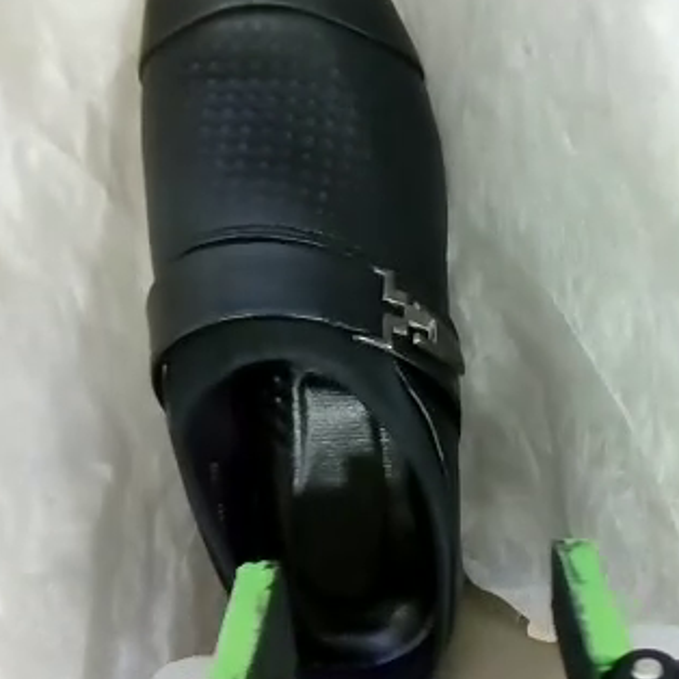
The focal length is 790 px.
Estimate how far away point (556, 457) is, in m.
0.235
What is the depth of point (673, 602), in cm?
18.7
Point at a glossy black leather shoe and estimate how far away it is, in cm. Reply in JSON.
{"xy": [308, 366], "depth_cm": 18.1}
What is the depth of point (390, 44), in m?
0.221
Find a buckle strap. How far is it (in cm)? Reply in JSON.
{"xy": [221, 282], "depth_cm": 18.4}
